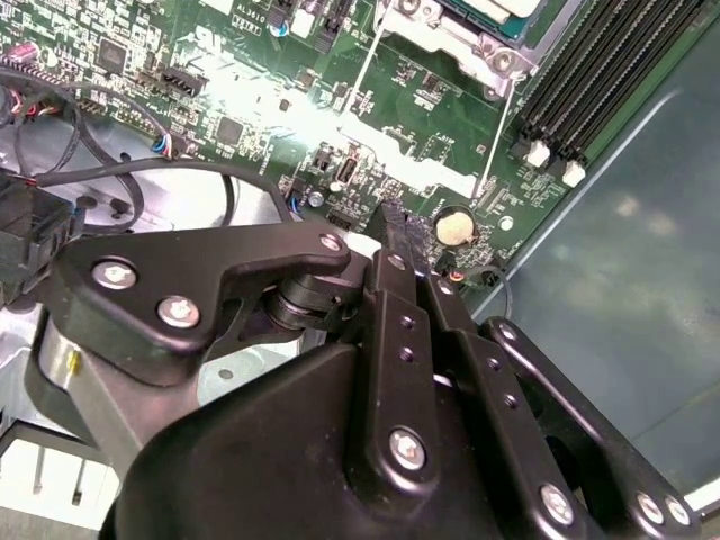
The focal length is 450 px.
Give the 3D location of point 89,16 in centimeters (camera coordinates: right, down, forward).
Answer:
(-11.5, -10.8, 18.9)

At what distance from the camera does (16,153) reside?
21.2 cm

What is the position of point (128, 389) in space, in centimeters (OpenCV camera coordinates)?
(-3.5, 1.8, 6.7)

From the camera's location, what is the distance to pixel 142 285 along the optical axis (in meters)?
0.071

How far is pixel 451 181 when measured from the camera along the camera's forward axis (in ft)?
0.737

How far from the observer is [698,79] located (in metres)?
0.177

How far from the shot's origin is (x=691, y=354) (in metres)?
0.136

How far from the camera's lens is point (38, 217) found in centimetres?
17.6

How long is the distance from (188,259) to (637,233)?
0.558 feet

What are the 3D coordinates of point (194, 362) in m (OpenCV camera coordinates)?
(-0.026, 0.015, 0.069)

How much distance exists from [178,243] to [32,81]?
17.8 centimetres

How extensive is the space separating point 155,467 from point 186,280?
3.4 cm

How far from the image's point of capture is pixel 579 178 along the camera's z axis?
0.660 feet

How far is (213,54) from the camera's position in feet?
0.641

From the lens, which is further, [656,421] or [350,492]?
[656,421]

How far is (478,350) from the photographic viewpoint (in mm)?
96

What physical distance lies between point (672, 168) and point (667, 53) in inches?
2.10

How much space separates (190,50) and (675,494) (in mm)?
223

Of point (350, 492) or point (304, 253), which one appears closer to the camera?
point (350, 492)

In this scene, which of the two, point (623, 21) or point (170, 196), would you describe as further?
point (170, 196)

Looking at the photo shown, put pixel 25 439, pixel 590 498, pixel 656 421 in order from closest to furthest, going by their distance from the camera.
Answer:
pixel 590 498, pixel 656 421, pixel 25 439

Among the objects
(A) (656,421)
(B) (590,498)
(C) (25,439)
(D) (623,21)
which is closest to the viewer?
(B) (590,498)

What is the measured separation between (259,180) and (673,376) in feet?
0.596
